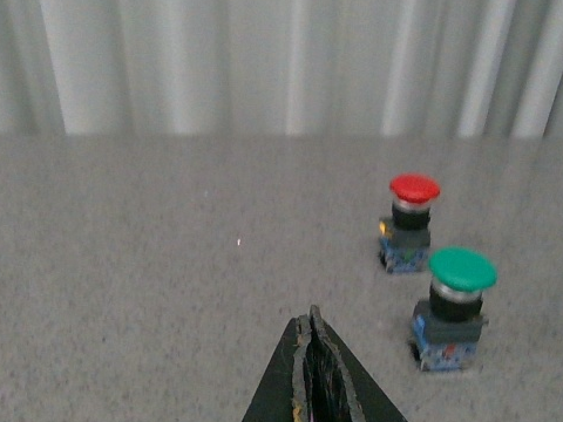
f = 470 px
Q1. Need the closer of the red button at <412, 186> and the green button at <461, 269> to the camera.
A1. Going with the green button.

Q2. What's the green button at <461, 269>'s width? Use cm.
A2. Approximately 3.5 centimetres.

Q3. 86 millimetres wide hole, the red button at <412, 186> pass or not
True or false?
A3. true

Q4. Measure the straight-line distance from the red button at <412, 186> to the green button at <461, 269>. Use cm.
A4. Somewhere around 10.7 centimetres.

